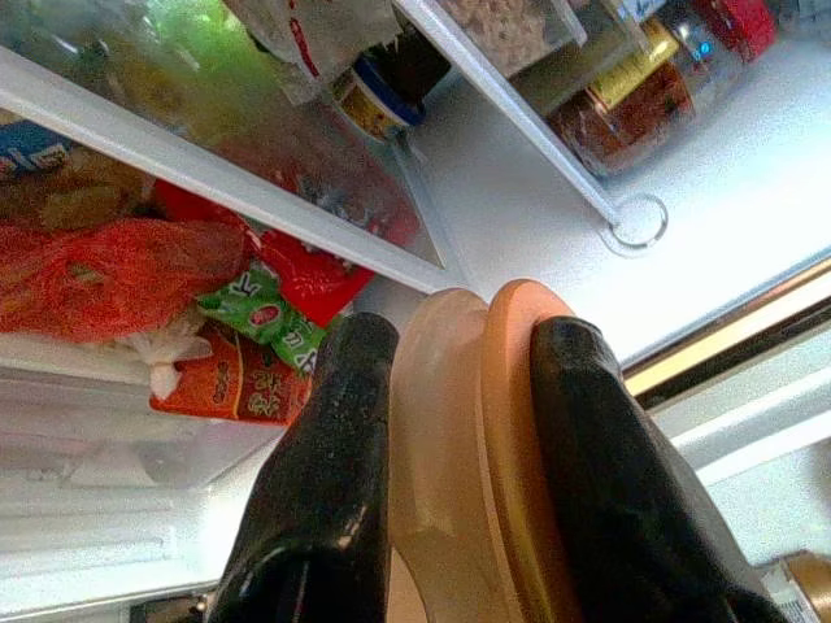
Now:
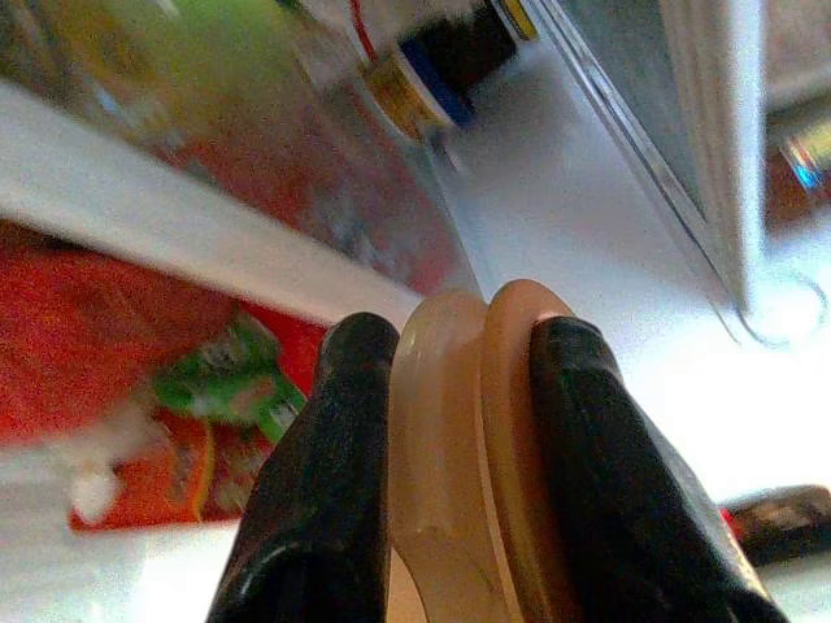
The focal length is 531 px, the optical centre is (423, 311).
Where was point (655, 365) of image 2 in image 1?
[564, 281]
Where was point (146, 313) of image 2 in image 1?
[190, 253]
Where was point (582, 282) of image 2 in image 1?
[510, 229]
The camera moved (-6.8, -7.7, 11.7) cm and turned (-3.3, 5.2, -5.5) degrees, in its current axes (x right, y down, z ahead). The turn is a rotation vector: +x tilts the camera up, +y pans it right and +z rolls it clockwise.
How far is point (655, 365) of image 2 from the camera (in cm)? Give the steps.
Same point in image 1: (564, 281)
Lens distortion: small
Corrected for the turn = (564, 281) rotated by (3.3, -5.2, 5.5) degrees = (518, 262)
Disparity in x = 518 - 655 = -137 px
Pixels from centre = 518 - 423 = 95 px
Depth = (focal length × move right - pixels from centre × move ahead) / disparity = (531 × (-6.8) - 95 × 11.7) / (-137) = (-3610.8 - 1111.5) / (-137) = -4722.3 / (-137) = 34.5 cm
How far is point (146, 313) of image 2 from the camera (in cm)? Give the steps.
Same point in image 1: (190, 253)
Lens distortion: small
Corrected for the turn = (190, 253) rotated by (3.3, -5.2, 5.5) degrees = (136, 193)
Disparity in y = 193 - 313 = -120 px
Pixels from centre = 193 - 311 = -118 px
Depth = (focal length × move down - pixels from centre × move ahead) / disparity = (531 × (-7.7) - (-118) × 11.7) / (-120) = (-4088.7 - (-1380.6)) / (-120) = -2708.1 / (-120) = 22.6 cm
